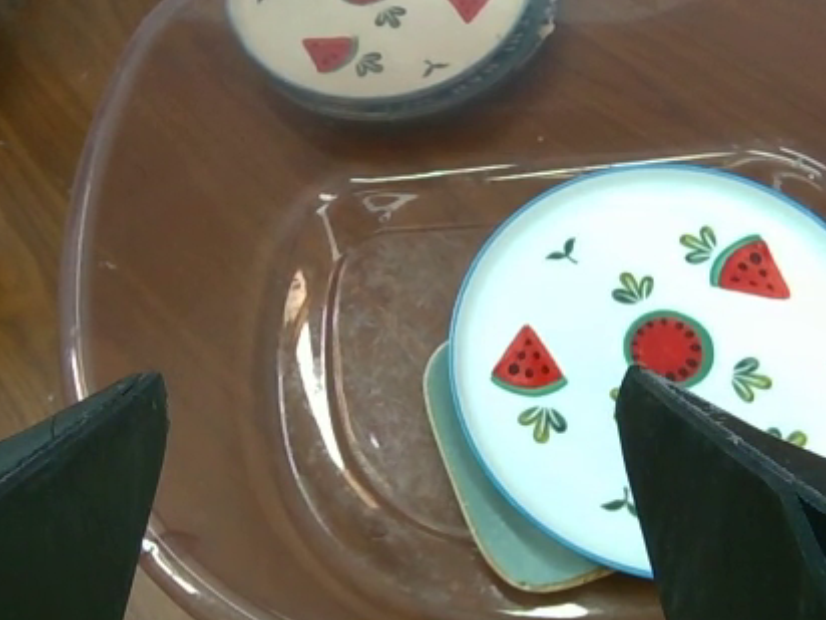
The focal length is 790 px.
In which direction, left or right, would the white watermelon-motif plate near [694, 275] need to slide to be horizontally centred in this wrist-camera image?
Left.

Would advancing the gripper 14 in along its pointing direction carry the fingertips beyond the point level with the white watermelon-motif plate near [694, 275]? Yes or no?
Yes.

